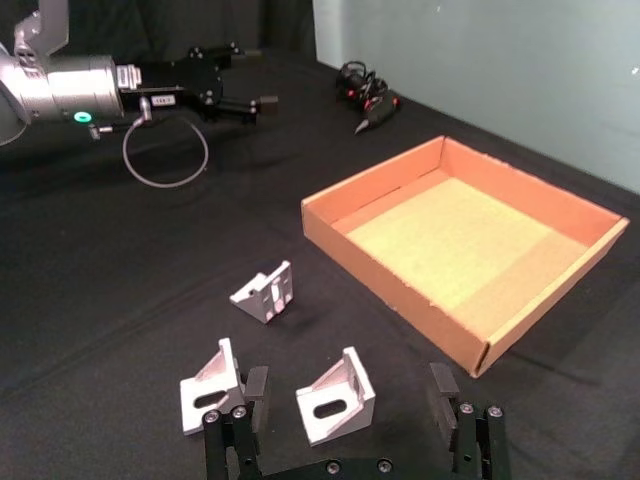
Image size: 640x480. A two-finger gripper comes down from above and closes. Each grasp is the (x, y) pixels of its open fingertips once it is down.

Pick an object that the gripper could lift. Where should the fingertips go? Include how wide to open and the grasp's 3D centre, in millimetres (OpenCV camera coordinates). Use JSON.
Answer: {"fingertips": [[335, 348], [366, 461]], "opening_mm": 76, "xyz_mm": [19, 100, 247]}

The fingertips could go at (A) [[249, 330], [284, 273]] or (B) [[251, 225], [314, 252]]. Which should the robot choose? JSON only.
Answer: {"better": "A", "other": "misses"}

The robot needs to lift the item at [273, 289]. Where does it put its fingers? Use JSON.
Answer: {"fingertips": [[231, 327], [301, 270]]}

